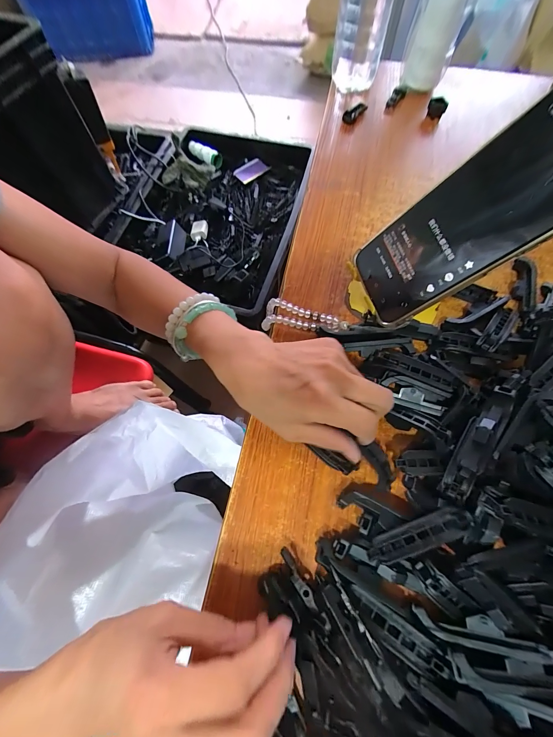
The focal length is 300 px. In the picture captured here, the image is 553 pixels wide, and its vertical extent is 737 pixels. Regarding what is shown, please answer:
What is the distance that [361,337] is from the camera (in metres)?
0.277

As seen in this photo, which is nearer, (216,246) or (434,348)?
(434,348)

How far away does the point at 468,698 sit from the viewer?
0.175 metres

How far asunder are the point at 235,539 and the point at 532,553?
20.2 centimetres

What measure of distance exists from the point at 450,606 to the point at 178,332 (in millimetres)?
281

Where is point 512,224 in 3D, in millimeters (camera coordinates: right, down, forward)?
(156, -96, 198)

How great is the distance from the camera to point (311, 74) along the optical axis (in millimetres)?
1580

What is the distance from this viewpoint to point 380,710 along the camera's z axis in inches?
6.95

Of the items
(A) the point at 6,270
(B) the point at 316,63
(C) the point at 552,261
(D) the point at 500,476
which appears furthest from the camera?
(B) the point at 316,63

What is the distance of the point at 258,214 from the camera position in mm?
822

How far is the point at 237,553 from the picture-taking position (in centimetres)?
22.7

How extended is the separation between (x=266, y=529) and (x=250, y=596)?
4.3cm

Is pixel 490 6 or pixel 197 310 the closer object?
pixel 197 310

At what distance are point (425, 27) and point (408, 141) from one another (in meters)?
0.142

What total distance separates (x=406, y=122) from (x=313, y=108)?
124.8 centimetres

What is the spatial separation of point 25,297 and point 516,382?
0.351m

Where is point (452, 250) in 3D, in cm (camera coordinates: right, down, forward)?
(13.2, -8.8, 22.3)

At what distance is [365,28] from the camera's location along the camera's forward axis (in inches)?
16.42

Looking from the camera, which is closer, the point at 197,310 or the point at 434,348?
the point at 197,310

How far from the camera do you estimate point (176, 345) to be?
0.267 metres

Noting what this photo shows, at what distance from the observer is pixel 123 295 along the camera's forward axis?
0.295 metres

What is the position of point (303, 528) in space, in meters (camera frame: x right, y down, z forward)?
(0.021, 0.125, 0.233)

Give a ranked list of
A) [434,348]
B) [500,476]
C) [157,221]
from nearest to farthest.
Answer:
[500,476] < [434,348] < [157,221]
